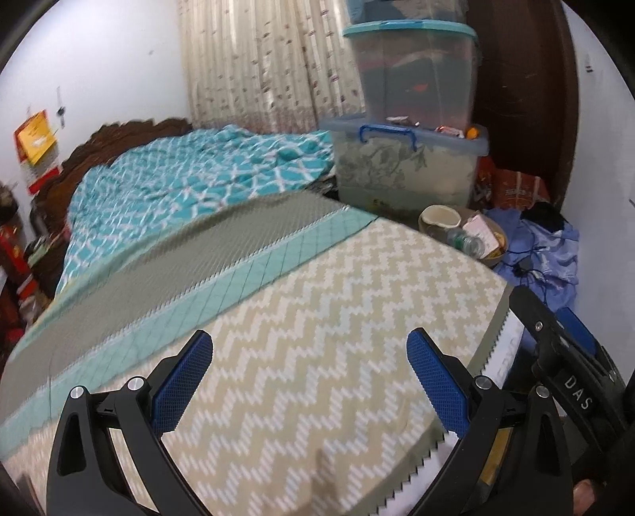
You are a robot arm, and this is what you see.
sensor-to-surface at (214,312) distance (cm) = 31.5
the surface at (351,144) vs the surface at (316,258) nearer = surface at (316,258)
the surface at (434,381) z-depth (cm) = 8.1
